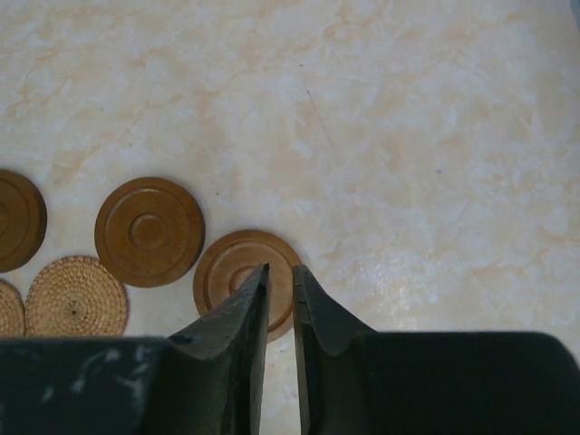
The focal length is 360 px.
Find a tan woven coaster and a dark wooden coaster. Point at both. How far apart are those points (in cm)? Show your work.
Tan woven coaster: pixel (75, 298), depth ≈ 35.1 cm
Dark wooden coaster: pixel (234, 256), depth ≈ 34.0 cm
Offset in the image plane ≈ 16.6 cm
Depth offset = 35.1 − 34.0 = 1.1 cm
Total distance = √(offset in the image plane² + depth offset²) = √(16.6² + 1.1²) = 16.6 cm
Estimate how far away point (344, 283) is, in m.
0.341
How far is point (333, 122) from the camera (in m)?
0.354
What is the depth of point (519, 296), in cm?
33.0
